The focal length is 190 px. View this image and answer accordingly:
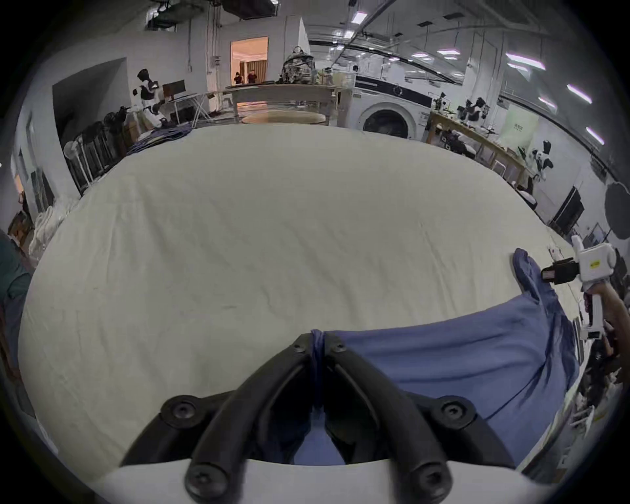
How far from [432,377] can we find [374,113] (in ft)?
4.65

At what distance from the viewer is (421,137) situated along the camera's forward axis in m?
1.10

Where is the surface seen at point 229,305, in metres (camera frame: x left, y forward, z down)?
(0.086, 0.171, 0.054)

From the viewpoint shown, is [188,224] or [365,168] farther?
[365,168]

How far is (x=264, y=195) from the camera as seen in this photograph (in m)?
0.29

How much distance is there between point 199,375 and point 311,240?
0.647 ft

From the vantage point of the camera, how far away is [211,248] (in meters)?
0.21

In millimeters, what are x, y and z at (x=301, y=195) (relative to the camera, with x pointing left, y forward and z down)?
(23, 298, -95)

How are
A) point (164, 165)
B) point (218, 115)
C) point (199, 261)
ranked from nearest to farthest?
point (199, 261)
point (164, 165)
point (218, 115)

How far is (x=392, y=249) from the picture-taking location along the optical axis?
0.799 feet

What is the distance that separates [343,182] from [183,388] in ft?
1.27

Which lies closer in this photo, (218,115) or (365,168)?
(365,168)

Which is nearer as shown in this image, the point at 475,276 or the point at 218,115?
the point at 475,276

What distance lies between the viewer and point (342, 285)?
0.20 m

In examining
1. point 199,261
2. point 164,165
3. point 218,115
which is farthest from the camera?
point 218,115

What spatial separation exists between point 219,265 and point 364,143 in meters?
0.57

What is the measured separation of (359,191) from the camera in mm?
326

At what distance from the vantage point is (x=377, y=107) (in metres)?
0.96

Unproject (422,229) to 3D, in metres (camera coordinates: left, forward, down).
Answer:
(-0.179, 0.280, -0.039)

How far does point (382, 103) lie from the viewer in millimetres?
935

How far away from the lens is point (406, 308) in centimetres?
19.0

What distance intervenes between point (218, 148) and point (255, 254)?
1.367 feet

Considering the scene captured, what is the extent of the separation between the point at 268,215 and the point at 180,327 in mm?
184
